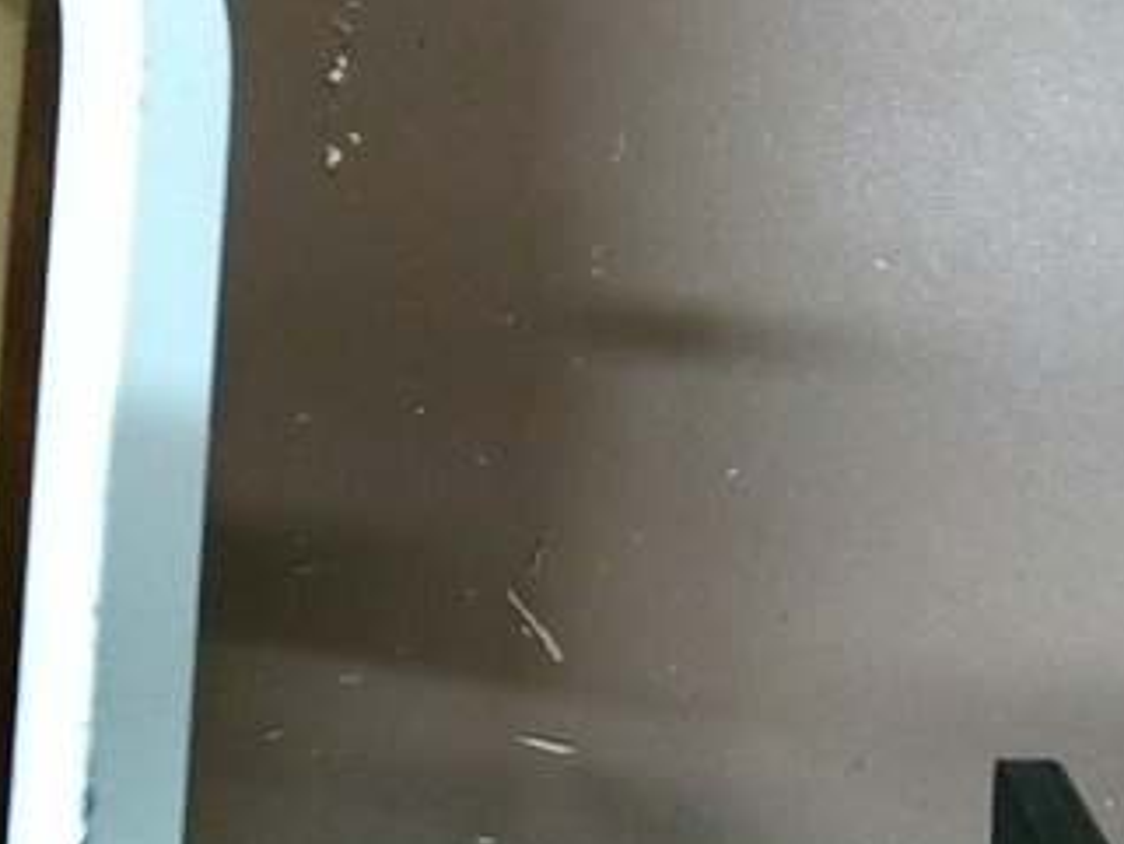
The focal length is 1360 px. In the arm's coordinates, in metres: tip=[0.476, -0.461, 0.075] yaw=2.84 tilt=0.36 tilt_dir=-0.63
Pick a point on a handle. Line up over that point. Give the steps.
Handle: at (120, 488)
Going straight down, the gripper lands at: (791, 641)
Gap right in the picture ~ -0.012 m
Gap up in the picture ~ 0.045 m
Picture right, in the arm's axes = (cos(yaw), sin(yaw)) = (cos(2.84), sin(2.84)) = (-0.955, 0.297)
Picture up, in the arm's axes = (-sin(yaw), cos(yaw)) = (-0.297, -0.955)
Move = gap right * picture right + gap up * picture up = -0.012 * (-0.955, 0.297) + 0.045 * (-0.297, -0.955) = (-0.002, -0.047) m
Target = tip + move = (0.476, -0.461) + (-0.002, -0.047) = (0.474, -0.508) m
Distance to move = sqrt((-0.002)**2 + (-0.047)**2) = 0.047 m
Lined up already (within 0.02 m)? 0.047 >= 0.02, so no
